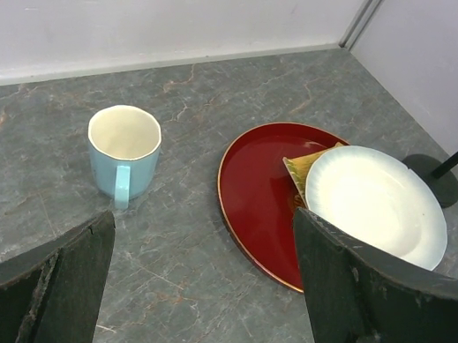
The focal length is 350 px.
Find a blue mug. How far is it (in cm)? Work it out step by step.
Position in the image: (123, 132)
Endpoints: (90, 156), (157, 156)
Apparent size = 157 − 90 = 67 px
Physical size ≈ 7.5 cm
Distance = focal length × physical size ÷ apparent size = 350 × 7.5 ÷ 67 = 39.2 cm
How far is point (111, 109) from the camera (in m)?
0.407
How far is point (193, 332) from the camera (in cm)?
39.2
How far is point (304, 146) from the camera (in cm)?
60.4
